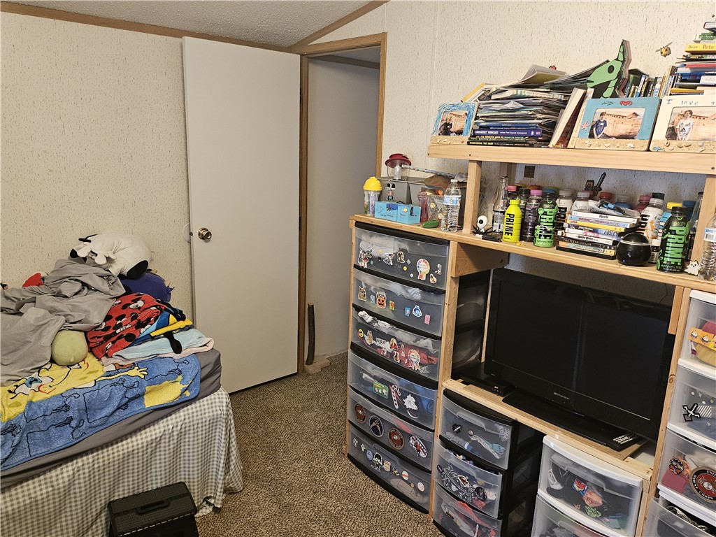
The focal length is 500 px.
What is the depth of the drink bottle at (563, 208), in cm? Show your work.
Endpoints: (559, 190), (557, 234)
True size ~ 17.0 cm
Size in pixels = sqrt((559 - 557)**2 + (234 - 190)**2) = 44 px
Depth = focal length * true size / size in pixels = 500 * 17.0 / 44 = 193.2 cm
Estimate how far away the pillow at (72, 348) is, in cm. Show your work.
Endpoints: (50, 348), (88, 348)
True size ~ 14.2 cm
Size in pixels = 88 - 50 = 38 px
Depth = focal length * true size / size in pixels = 500 * 14.2 / 38 = 186.8 cm
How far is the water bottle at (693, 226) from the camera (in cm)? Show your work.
Endpoints: (699, 191), (686, 261)
True size ~ 22.0 cm
Size in pixels = sqrt((699 - 686)**2 + (261 - 191)**2) = 71 px
Depth = focal length * true size / size in pixels = 500 * 22.0 / 71 = 154.9 cm
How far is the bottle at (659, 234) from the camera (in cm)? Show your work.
Endpoints: (678, 202), (650, 261)
True size ~ 19.7 cm
Size in pixels = sqrt((678 - 650)**2 + (261 - 202)**2) = 65 px
Depth = focal length * true size / size in pixels = 500 * 19.7 / 65 = 151.5 cm
